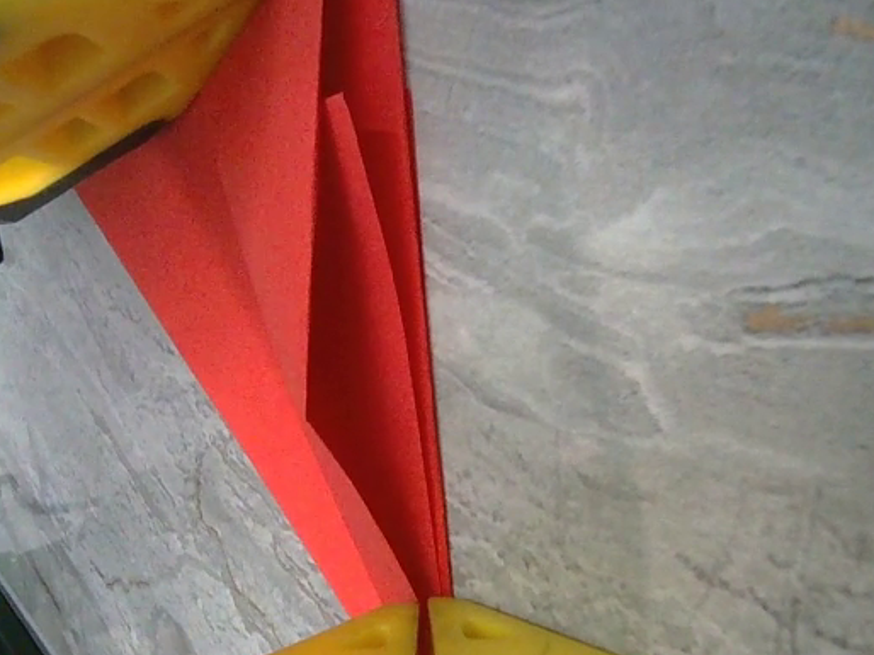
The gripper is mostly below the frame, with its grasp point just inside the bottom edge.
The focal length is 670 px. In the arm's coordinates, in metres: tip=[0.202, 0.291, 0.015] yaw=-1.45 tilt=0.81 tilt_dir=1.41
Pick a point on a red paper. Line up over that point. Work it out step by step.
Red paper: pixel (262, 220)
Going straight down, the gripper lands at: (441, 626)
Offset right in the image ~ -0.031 m
Offset up in the image ~ 0.056 m
Image right, in the arm's axes = (cos(yaw), sin(yaw)) = (cos(-1.45), sin(-1.45)) = (0.121, -0.993)
Image up, in the arm's axes = (-sin(yaw), cos(yaw)) = (0.993, 0.121)
Move = offset right * image right + offset up * image up = -0.031 * (0.121, -0.993) + 0.056 * (0.993, 0.121) = (0.052, 0.038) m
Goal = tip + move = (0.202, 0.291) + (0.052, 0.038) = (0.254, 0.329) m
Length of the move = sqrt(0.052**2 + 0.038**2) = 0.064 m
Lined up to begin with (within 0.02 m)? 0.064 >= 0.02, so no
